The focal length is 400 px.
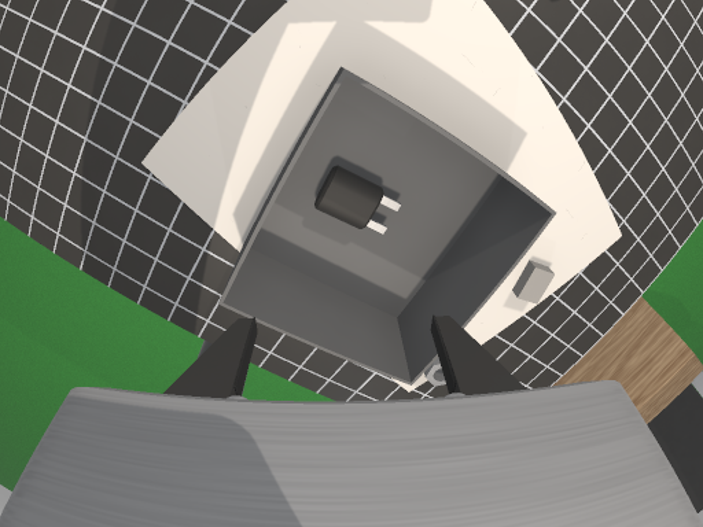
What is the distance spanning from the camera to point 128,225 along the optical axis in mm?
325

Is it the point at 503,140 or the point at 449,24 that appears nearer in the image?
the point at 449,24

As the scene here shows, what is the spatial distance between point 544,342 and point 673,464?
2117 millimetres

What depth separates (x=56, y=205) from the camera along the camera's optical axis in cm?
31.0

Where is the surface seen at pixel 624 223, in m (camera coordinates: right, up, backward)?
(0.278, 0.040, -0.344)

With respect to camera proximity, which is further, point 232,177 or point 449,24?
point 232,177

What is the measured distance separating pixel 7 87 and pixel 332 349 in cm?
37.8

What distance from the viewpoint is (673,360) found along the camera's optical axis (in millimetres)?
1159

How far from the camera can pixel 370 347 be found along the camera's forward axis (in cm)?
31.3

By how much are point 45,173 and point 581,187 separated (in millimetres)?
496

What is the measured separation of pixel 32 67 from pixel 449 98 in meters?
0.360

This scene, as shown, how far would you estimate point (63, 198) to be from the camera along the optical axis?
1.007 ft

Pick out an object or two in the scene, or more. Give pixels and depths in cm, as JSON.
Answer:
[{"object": "block", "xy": [533, 282], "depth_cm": 35.3}, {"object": "charger", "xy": [353, 199], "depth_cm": 29.6}, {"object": "bin", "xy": [397, 268], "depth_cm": 35.2}]

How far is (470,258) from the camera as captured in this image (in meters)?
0.308

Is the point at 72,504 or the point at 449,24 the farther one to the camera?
the point at 449,24

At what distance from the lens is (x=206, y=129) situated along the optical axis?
0.288m

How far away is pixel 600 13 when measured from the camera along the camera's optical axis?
0.248 metres

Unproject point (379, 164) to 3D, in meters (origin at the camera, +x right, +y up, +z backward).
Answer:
(0.022, 0.077, -0.306)
